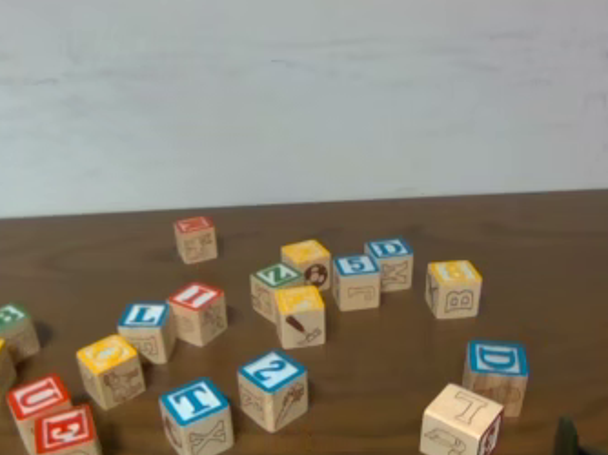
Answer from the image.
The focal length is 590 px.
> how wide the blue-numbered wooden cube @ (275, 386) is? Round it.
4 cm
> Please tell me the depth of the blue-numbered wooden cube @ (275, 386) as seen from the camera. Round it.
33 cm
